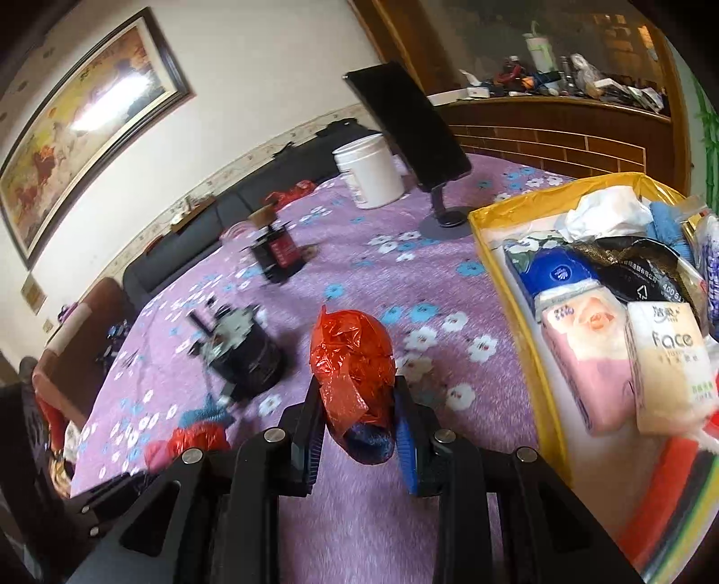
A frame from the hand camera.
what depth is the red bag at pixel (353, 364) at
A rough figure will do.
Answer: Roughly 4 inches
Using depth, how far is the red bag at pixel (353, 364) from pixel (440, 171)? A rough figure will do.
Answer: Roughly 9 inches
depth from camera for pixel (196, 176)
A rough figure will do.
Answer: Roughly 53 inches
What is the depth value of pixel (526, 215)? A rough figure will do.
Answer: Roughly 8 inches
